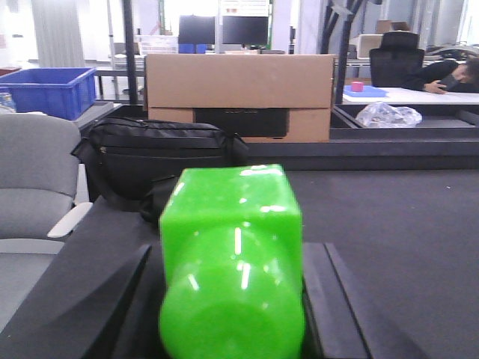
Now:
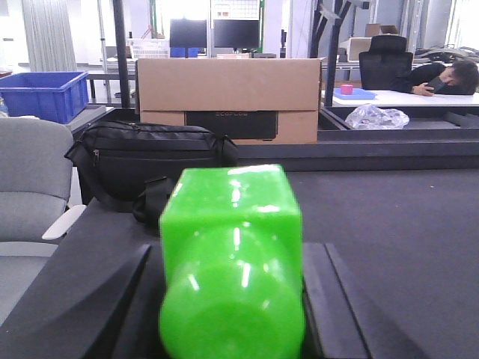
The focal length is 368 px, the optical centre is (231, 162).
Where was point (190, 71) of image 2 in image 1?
[199, 67]
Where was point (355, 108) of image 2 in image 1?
[365, 105]
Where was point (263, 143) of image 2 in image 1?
[273, 142]
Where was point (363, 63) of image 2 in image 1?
[373, 60]
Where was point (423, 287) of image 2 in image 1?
[442, 293]
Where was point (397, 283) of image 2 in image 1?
[415, 288]
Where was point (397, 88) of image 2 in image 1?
[409, 86]
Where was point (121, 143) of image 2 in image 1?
[128, 140]
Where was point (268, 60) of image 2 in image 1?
[279, 56]
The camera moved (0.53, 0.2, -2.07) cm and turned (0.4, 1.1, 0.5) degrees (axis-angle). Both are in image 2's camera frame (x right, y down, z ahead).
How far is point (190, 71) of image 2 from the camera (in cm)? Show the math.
Match in image 1: (199, 67)
Lens distortion: small
Corrected for the turn = (199, 67) rotated by (-0.4, -1.1, -0.5) degrees = (191, 70)
Parallax in x = 191 - 190 = 1 px, too small to triangulate
Depth ~ 89.7 cm
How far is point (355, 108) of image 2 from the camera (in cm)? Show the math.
Match in image 1: (365, 105)
Lens distortion: small
Corrected for the turn = (365, 105) rotated by (-0.4, -1.1, -0.5) degrees = (356, 107)
Parallax in x = 356 - 355 = 1 px, too small to triangulate
Depth ~ 192.5 cm
